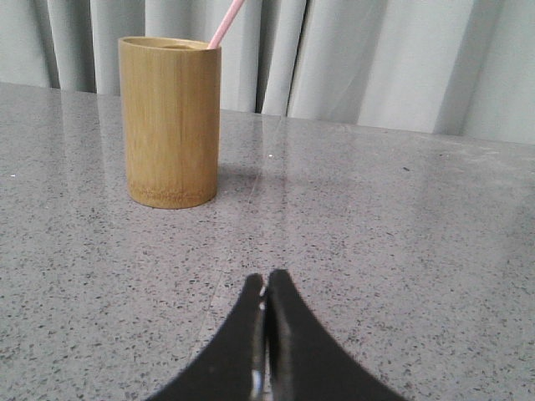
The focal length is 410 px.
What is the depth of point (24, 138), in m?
0.461
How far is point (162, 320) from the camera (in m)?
0.225
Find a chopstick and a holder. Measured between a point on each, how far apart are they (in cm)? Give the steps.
Chopstick: pixel (226, 22), depth ≈ 31.1 cm
Holder: pixel (171, 123), depth ≈ 30.8 cm
Difference in the image plane ≈ 8.7 cm
Depth difference = 31.1 - 30.8 = 0.3 cm
Straight-line distance = √(difference in the image plane² + depth difference²) = √(8.7² + 0.3²) = 8.7 cm
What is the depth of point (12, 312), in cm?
22.2
